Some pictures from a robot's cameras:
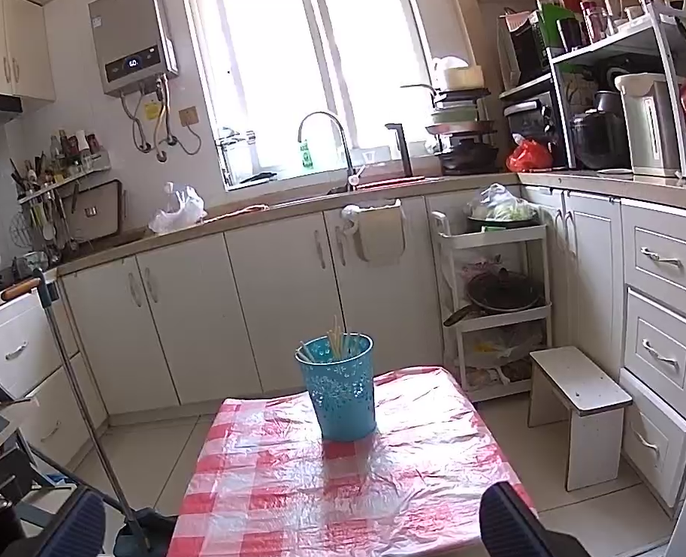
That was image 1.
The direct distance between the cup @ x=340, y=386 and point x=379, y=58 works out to 1.85m.
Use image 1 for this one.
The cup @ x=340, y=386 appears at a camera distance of 0.73m.
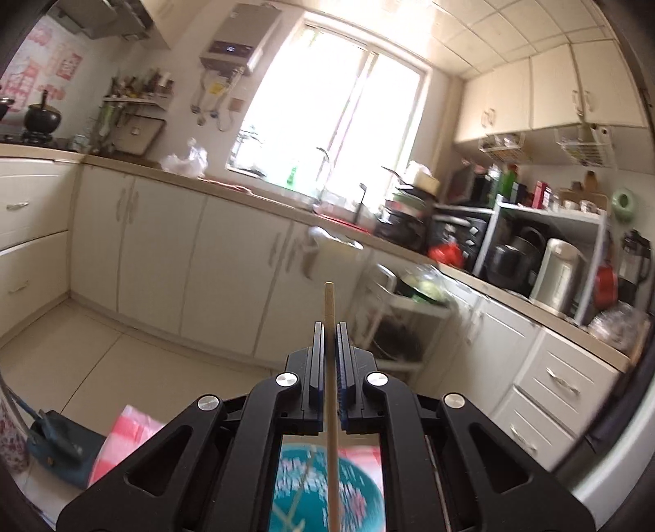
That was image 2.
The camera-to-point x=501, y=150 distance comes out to 1.09m.
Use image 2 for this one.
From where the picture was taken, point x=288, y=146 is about 1.45m away.
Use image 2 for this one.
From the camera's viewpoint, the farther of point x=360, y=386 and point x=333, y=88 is point x=333, y=88.
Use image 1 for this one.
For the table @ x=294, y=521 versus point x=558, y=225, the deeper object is point x=558, y=225.
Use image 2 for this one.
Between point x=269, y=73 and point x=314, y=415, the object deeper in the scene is point x=269, y=73.
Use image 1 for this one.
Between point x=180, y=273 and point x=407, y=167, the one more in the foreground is point x=180, y=273.
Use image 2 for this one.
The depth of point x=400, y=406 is 0.06m.
